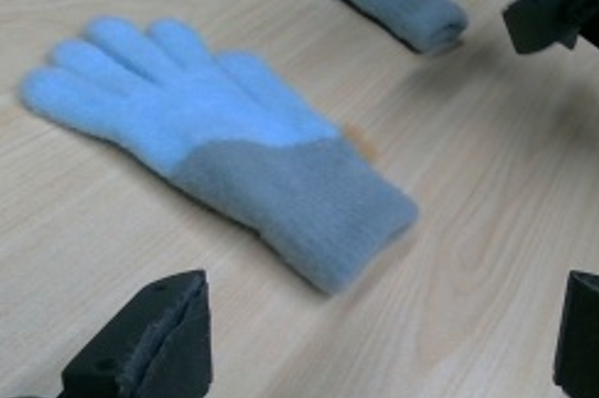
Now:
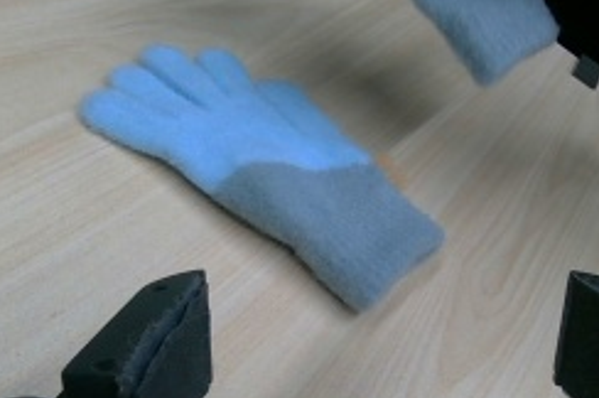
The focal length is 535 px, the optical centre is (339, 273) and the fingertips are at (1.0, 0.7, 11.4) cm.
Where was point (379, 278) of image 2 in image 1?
[350, 259]
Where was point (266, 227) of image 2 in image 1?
[227, 210]
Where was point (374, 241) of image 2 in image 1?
[343, 220]
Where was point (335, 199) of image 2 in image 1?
[301, 176]
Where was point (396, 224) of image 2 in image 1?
[367, 201]
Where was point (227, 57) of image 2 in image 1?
[181, 28]
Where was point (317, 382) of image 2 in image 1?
[288, 371]
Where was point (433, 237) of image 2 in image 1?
[407, 212]
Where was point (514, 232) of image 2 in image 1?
[492, 202]
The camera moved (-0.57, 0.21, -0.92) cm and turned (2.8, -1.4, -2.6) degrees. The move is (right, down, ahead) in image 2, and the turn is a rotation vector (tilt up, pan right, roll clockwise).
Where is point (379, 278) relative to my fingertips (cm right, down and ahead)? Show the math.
Match in image 1: (350, 259)
Lens distortion: small
Without the rotation = (350, 259) rotated by (-2.8, 1.4, 2.6) degrees = (363, 286)
Disparity in x = 363 - 379 = -16 px
Pixels from centre = 363 - 339 = 24 px
Depth = (focal length * move right - pixels from centre * move ahead) / disparity = (535 * (-0.57) - 24 * (-0.92)) / (-16) = (-304.95 - (-22.08)) / (-16) = -282.87 / (-16) = 17.7 cm
Right of the camera = (x - centre x) * depth / focal length = (379 - 339) * 17.7 / 535 = 1.3 cm
Down from the camera = (y - centre y) * depth / focal length = (278 - 273) * 17.7 / 535 = 0.2 cm
Offset = (right, down, depth) - fingertips = (1.3, 0.2, 17.7) - (1.0, 0.7, 11.4) = (0.3, -0.5, 6.3) cm
If I closed now, would that point be between the fingertips? no
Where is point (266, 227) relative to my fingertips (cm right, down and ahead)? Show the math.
Match in image 1: (227, 210)
Lens distortion: small
Without the rotation = (227, 210) rotated by (-2.8, 1.4, 2.6) degrees = (243, 232)
Disparity in x = 243 - 266 = -23 px
Pixels from centre = 243 - 339 = -96 px
Depth = (focal length * move right - pixels from centre * move ahead) / disparity = (535 * (-0.57) - (-96) * (-0.92)) / (-23) = (-304.95 - 88.32) / (-23) = -393.27 / (-23) = 17.1 cm
Right of the camera = (x - centre x) * depth / focal length = (266 - 339) * 17.1 / 535 = -2.3 cm
Down from the camera = (y - centre y) * depth / focal length = (227 - 273) * 17.1 / 535 = -1.5 cm
Offset = (right, down, depth) - fingertips = (-2.3, -1.5, 17.1) - (1.0, 0.7, 11.4) = (-3.3, -2.2, 5.7) cm
If I closed now, would that point be between the fingertips? no
